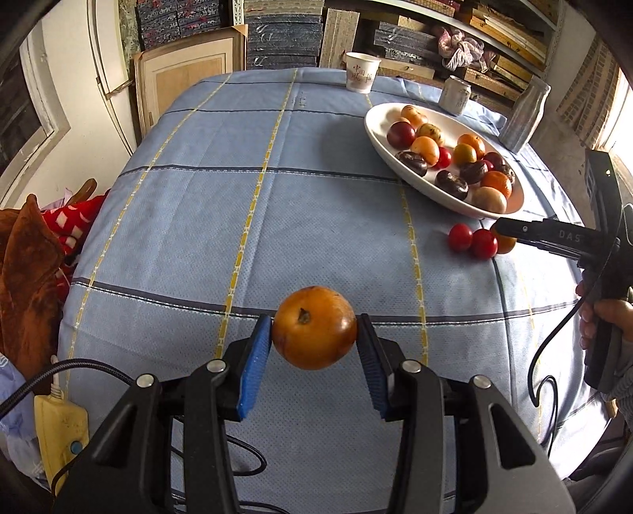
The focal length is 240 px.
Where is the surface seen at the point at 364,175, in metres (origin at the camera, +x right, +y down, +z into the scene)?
(0.059, -0.098, 0.265)

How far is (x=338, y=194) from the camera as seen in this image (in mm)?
246

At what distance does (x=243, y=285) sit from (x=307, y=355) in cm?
9.9

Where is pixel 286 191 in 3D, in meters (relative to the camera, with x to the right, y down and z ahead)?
(-0.027, -0.071, 0.243)

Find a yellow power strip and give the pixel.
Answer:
(59,435)

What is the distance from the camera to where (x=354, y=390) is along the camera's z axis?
154 mm

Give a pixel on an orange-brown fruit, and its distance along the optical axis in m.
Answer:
[315, 327], 0.110 m

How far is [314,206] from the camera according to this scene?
0.236 m

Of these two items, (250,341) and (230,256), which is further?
(230,256)

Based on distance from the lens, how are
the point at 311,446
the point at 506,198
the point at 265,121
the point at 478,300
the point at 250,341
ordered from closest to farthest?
the point at 250,341 < the point at 311,446 < the point at 478,300 < the point at 506,198 < the point at 265,121

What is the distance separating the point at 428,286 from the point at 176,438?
0.243m

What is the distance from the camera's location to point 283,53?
36.40 inches

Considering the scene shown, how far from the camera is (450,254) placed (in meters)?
0.218

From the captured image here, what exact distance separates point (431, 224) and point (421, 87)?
0.490m

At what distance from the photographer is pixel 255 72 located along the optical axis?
447 millimetres

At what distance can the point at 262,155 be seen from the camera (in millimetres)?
272

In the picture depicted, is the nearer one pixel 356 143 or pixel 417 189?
pixel 417 189

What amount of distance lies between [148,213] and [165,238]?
4.6 cm

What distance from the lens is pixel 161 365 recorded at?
0.487ft
